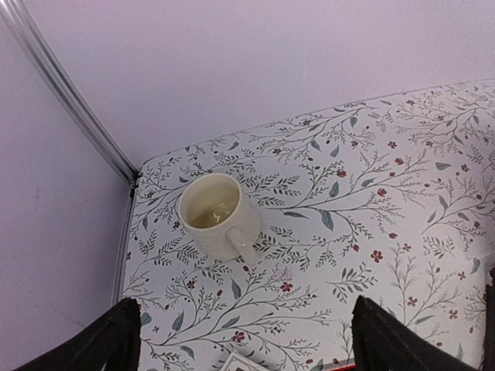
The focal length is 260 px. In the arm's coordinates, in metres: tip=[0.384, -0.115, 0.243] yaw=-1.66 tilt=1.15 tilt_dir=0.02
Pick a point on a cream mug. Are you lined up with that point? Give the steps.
Cream mug: pixel (209, 216)
Going straight down, the gripper lands at: (293, 348)
Gap right in the picture ≈ -0.111 m
Gap up in the picture ≈ 0.192 m
Picture right, in the arm's axes = (cos(yaw), sin(yaw)) = (cos(-1.66), sin(-1.66)) = (-0.089, -0.996)
Picture up, in the arm's axes = (-sin(yaw), cos(yaw)) = (0.996, -0.089)
Move = gap right · picture right + gap up · picture up = -0.111 · (-0.089, -0.996) + 0.192 · (0.996, -0.089) = (0.201, 0.093) m
Goal = tip + move = (0.384, -0.115) + (0.201, 0.093) = (0.585, -0.022) m
Distance to move = √(0.201² + 0.093²) = 0.221 m
Lined up (within 0.02 m)? 0.221 ≥ 0.02, so no
